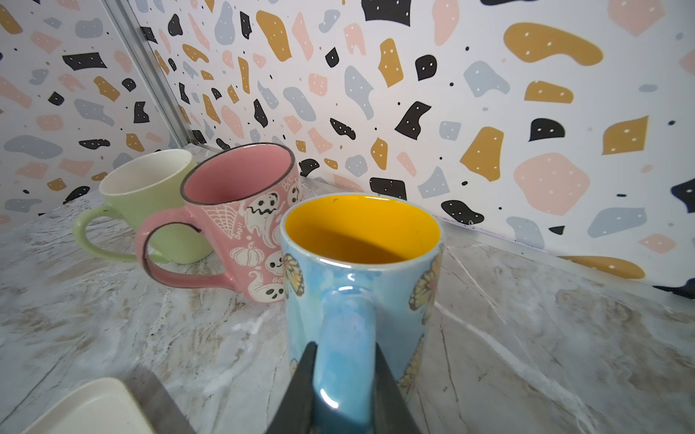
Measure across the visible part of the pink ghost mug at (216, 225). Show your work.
Actual size ≈ 11.5 cm
Edges: (205, 287), (232, 148)
Apparent size = √((232 − 205)² + (287 − 148)²) = 142 px
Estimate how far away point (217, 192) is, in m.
0.211
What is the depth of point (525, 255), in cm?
25.1
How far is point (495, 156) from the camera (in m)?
0.251
